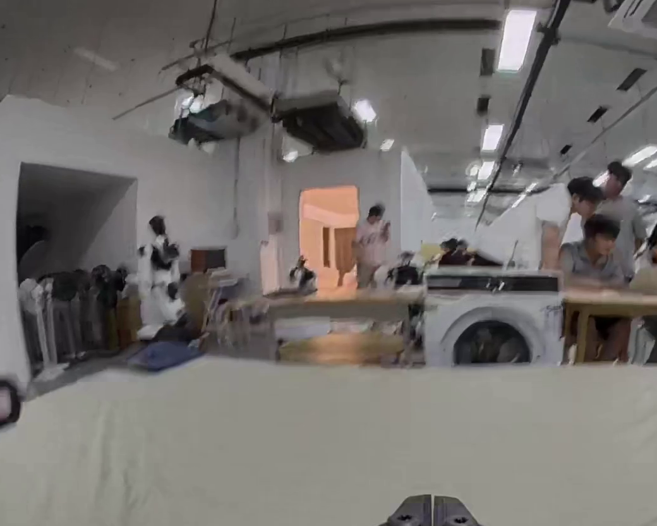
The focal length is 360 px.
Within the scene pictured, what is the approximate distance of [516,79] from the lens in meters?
6.662

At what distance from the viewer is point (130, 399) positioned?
0.812 meters

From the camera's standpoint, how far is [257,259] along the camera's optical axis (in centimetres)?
637.4

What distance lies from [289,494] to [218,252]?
579.9cm

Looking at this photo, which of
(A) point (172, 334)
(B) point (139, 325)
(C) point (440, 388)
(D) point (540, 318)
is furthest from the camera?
(B) point (139, 325)

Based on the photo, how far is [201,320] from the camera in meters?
4.707

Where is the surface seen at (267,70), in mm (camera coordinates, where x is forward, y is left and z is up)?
(6054, 1269, 3463)

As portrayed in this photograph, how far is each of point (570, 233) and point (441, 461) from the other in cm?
210.0

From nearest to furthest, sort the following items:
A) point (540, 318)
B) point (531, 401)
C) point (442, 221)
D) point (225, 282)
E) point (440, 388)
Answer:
point (531, 401) → point (440, 388) → point (540, 318) → point (225, 282) → point (442, 221)

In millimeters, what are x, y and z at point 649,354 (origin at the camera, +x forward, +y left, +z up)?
(1592, -2032, -504)

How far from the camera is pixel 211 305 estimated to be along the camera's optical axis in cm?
478.8

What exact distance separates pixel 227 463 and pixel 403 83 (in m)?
8.347

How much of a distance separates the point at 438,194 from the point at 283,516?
8895 millimetres

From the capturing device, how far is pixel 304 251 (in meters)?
6.954

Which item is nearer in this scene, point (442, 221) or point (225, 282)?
point (225, 282)

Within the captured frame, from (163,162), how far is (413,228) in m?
4.839

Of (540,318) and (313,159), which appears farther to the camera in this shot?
(313,159)

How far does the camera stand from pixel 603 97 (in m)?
6.257

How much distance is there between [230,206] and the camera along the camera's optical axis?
260.02 inches

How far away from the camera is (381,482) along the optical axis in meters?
0.416

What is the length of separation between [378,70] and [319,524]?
8.029 metres

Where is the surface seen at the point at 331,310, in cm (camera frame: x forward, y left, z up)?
(167.6, -1.1, -21.7)
